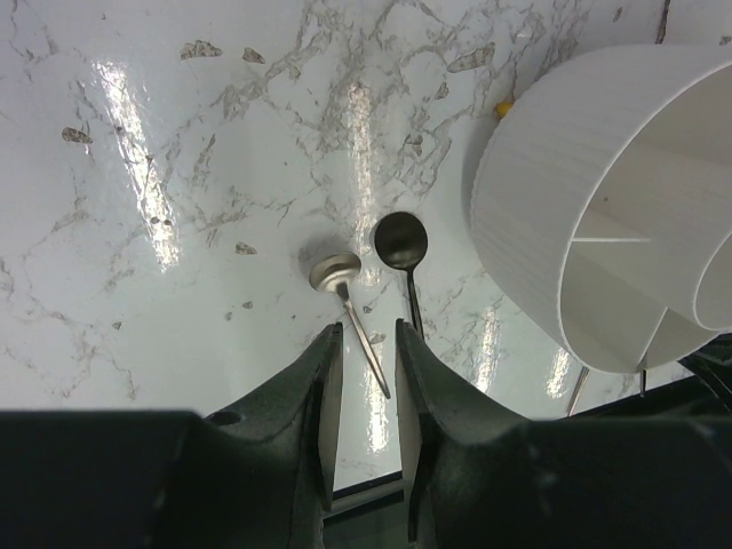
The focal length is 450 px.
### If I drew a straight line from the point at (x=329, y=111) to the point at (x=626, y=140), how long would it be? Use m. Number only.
0.126

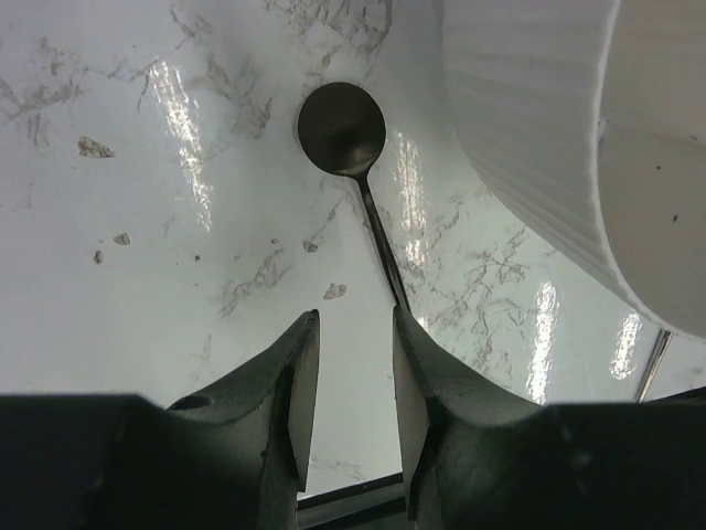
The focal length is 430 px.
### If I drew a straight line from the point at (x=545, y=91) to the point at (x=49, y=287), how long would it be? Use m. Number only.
0.180

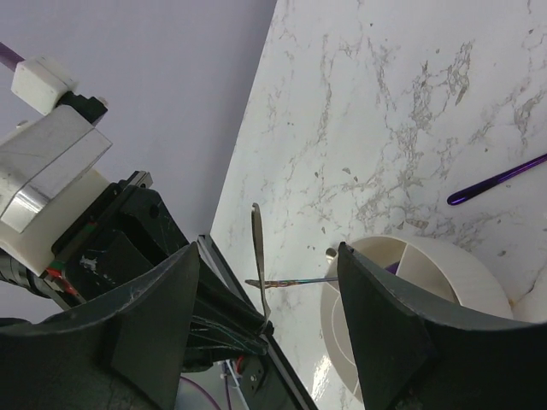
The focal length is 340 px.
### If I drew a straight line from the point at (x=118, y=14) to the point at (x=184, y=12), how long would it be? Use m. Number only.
0.118

